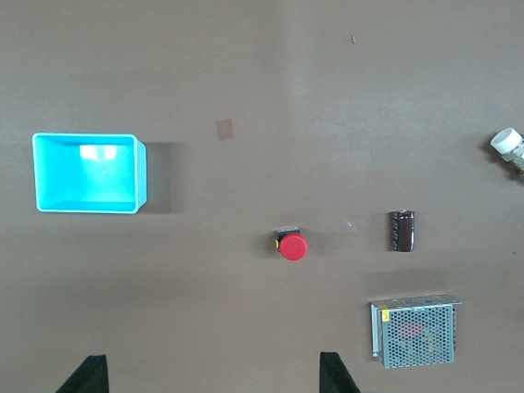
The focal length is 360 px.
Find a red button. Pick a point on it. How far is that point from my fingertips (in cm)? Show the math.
Where the fingertips would meet: at (215, 362), depth ≈ 16.4 cm
Red button: at (292, 246), depth ≈ 50.3 cm
Ahead = object depth - fingertip depth = 50.3 - 16.4 = 33.9 cm
Right of the fingertips ≈ 8.6 cm
Down from the fingertips ≈ -3.5 cm
Total distance = √(ahead² + right² + down²) = √(33.9² + 8.6² + (-3.5)²) = 35.1 cm
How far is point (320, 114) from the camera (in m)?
0.543
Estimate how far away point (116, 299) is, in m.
0.594
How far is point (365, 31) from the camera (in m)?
0.523
